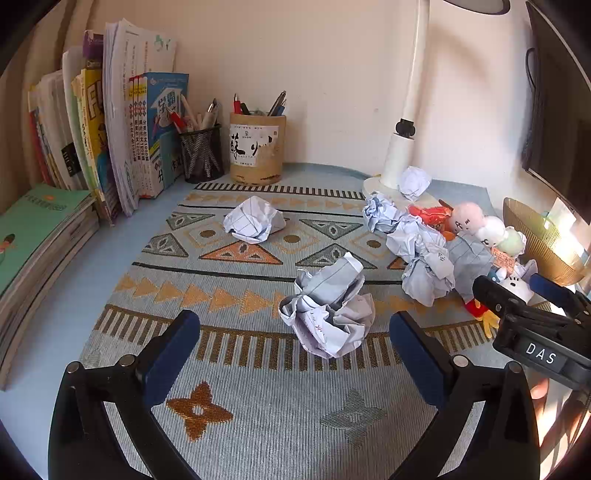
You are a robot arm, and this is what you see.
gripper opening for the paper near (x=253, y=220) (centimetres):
5.5
